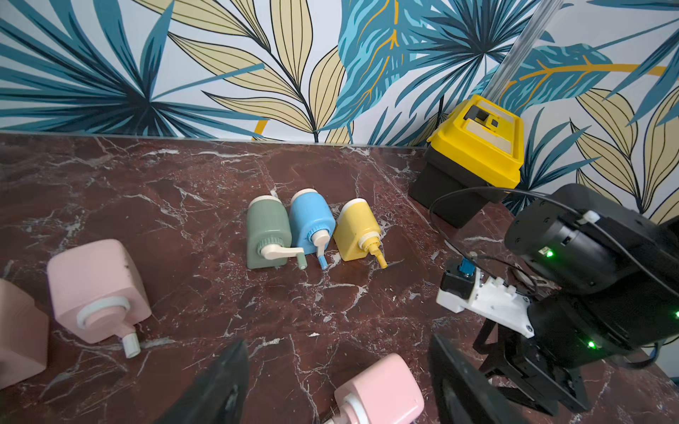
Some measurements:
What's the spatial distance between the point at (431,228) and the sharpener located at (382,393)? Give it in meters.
0.366

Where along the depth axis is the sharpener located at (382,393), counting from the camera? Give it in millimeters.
228

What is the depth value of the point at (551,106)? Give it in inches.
24.8

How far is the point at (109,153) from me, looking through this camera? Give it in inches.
16.0

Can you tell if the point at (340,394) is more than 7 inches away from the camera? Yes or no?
Yes

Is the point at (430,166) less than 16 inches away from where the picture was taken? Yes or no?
No

